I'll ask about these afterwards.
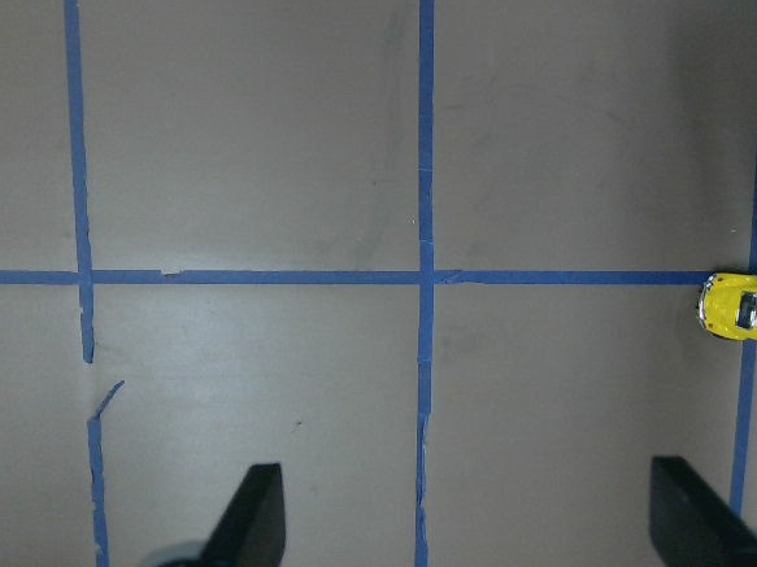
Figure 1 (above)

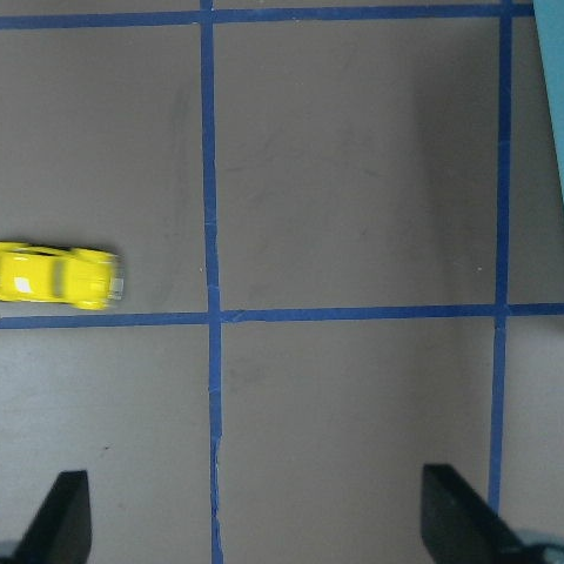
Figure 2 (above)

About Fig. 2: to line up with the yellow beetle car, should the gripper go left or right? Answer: left
